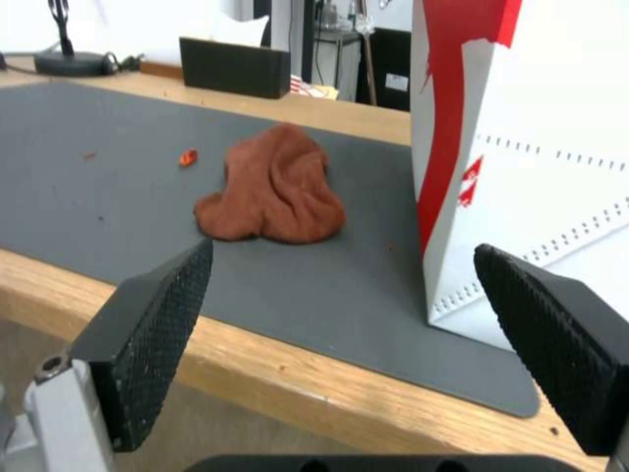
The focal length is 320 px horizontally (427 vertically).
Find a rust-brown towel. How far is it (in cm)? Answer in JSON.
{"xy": [278, 197], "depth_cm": 29.6}
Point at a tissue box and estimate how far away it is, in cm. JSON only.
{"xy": [521, 97], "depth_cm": 16.1}
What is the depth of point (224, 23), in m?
0.806
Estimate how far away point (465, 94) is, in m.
0.185
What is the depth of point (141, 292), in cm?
8.7
